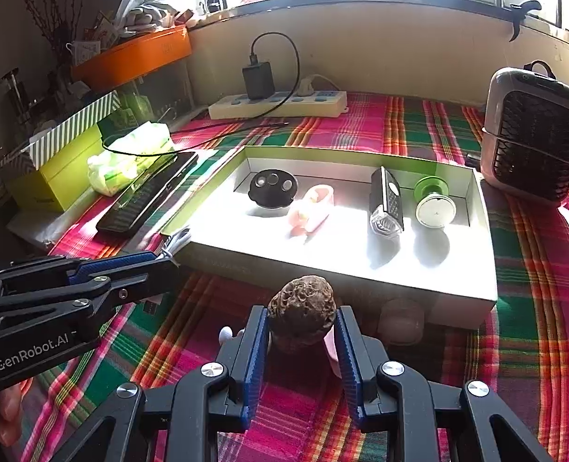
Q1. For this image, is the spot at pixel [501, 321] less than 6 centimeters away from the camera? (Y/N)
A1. N

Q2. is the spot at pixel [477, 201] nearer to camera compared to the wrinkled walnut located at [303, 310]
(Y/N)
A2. N

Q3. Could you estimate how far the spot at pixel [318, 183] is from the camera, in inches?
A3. Estimated at 11.4 inches.

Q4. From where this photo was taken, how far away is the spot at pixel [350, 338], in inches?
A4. It's roughly 3.6 inches from the lens.

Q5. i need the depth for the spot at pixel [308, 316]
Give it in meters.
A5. 0.106 meters from the camera.

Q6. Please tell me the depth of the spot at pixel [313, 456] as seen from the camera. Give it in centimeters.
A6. The camera is 11.7 centimeters from the spot at pixel [313, 456].

